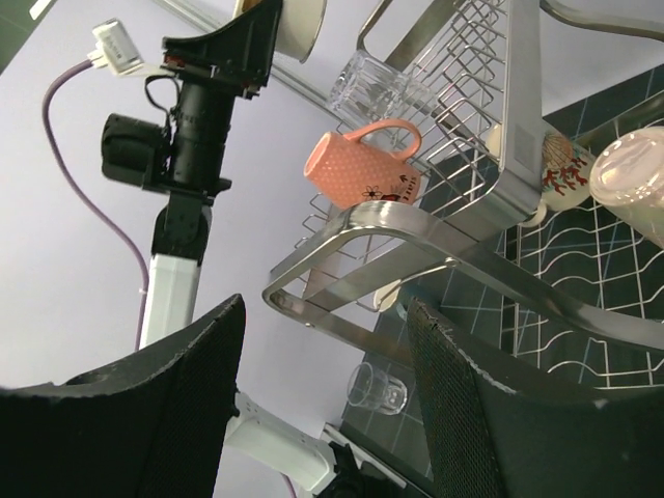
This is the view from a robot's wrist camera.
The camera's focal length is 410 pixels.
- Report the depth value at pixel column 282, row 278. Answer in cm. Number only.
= 31.7
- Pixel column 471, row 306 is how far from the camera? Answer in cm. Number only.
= 72.7
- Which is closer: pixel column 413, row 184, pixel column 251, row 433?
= pixel column 413, row 184
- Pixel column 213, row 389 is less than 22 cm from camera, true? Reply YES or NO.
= YES
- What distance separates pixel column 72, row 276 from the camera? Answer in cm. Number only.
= 78.4
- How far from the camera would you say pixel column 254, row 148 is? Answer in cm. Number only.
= 95.8
